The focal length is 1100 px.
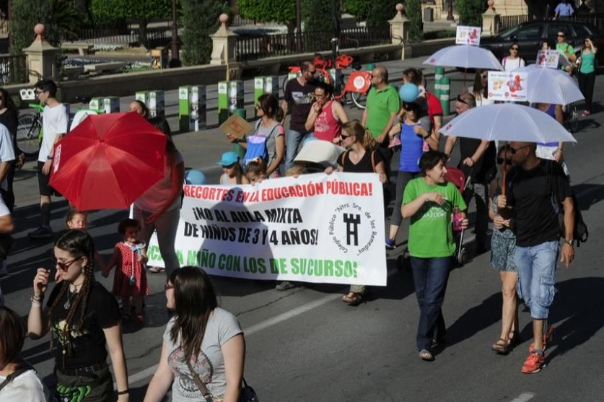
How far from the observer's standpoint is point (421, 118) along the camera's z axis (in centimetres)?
1207

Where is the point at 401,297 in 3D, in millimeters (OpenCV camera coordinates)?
(954, 927, 10522)

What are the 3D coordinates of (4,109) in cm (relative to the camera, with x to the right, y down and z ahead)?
(-346, -107, 1277)

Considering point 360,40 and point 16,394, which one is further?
point 360,40

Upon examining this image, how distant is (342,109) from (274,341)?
4.55 meters

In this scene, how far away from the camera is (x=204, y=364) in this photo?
5441 millimetres

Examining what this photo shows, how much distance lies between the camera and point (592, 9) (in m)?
63.1

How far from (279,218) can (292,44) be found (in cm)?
2526

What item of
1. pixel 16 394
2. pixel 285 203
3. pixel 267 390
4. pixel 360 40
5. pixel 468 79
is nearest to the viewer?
pixel 16 394

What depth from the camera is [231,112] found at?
22.9 metres

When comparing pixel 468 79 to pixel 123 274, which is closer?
pixel 123 274

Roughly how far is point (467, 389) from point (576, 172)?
9.49 m

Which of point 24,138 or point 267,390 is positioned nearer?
point 267,390

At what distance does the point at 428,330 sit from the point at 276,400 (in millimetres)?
1455

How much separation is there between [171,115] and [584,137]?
935 centimetres

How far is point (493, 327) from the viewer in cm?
969

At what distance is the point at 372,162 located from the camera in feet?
35.5

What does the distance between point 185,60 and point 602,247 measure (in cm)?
2185

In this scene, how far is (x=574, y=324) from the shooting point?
9.73m

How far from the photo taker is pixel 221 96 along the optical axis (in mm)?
22954

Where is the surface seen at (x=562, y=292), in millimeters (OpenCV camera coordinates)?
(2545, 895, 10718)

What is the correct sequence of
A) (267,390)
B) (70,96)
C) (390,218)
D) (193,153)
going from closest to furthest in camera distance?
(267,390)
(390,218)
(193,153)
(70,96)

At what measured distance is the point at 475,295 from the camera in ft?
35.0
